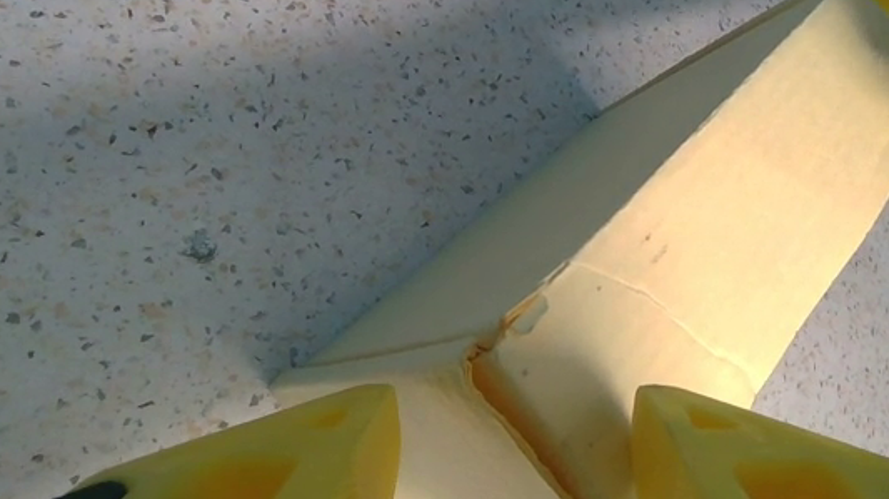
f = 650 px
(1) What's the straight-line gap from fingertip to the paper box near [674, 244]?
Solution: My estimate: 3.9 centimetres.
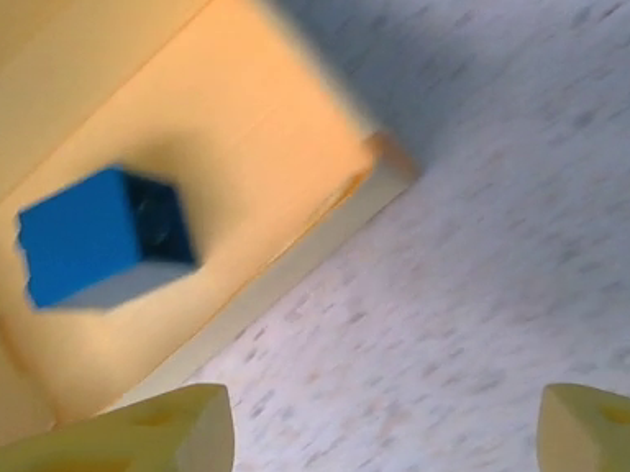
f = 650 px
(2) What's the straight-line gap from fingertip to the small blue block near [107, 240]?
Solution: My estimate: 12.1 centimetres.
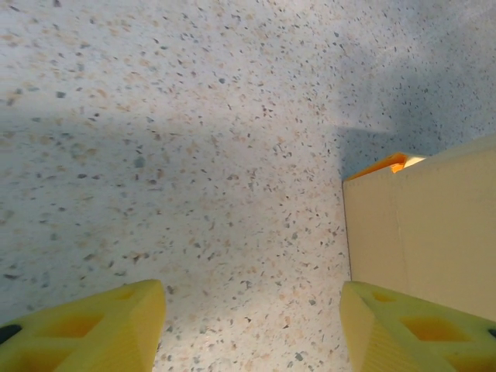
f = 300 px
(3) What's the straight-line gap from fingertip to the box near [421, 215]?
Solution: My estimate: 8.7 centimetres.
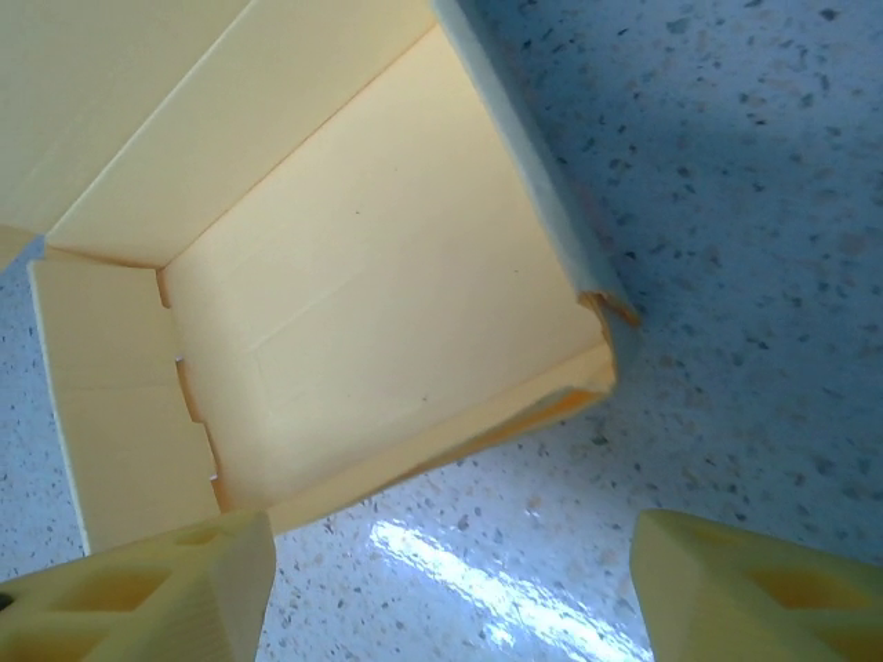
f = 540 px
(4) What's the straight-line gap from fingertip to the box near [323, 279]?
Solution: My estimate: 9.6 centimetres.
